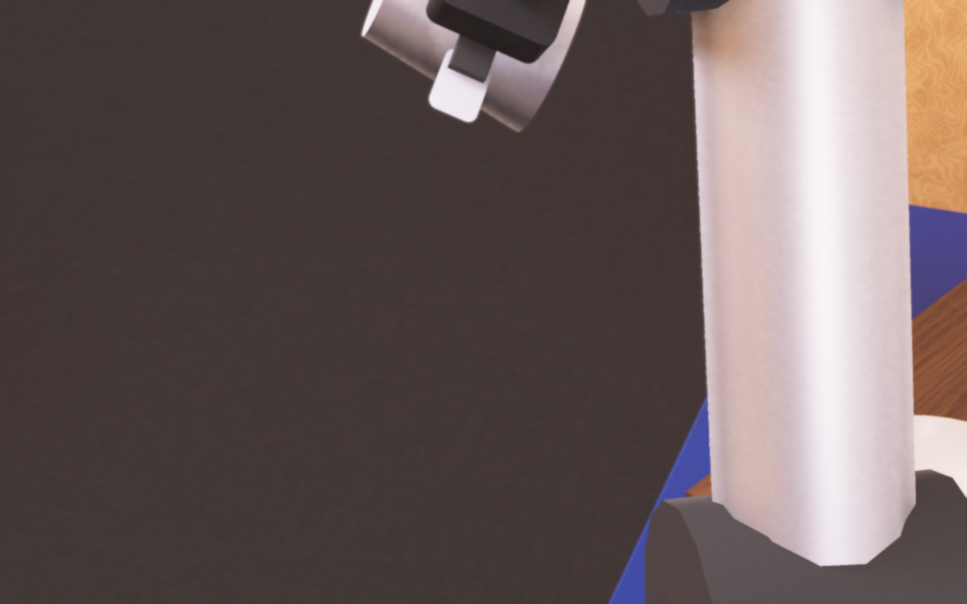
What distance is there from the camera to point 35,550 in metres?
2.554

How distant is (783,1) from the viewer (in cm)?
61.4

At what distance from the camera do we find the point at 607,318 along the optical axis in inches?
119.14

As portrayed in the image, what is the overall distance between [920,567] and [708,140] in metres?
0.139

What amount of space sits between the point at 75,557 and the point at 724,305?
1996 millimetres

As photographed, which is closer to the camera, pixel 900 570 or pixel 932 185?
pixel 900 570

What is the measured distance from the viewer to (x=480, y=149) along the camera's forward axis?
3.480 metres

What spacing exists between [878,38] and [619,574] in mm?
1942

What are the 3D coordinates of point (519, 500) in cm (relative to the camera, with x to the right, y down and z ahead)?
(4.3, 23.8, 264.9)

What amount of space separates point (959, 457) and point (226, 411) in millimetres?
1833

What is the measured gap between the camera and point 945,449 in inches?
42.26

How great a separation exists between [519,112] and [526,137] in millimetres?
2419

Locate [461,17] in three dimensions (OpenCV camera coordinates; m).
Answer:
(-0.010, -0.132, 1.026)

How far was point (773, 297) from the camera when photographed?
63.1 centimetres

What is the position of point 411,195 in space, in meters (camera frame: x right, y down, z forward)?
(-0.109, -0.160, 3.341)

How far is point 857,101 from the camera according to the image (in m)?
0.620

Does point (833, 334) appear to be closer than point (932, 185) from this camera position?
Yes

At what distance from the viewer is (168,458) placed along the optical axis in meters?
2.721

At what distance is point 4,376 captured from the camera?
9.459 ft

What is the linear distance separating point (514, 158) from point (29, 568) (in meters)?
1.208
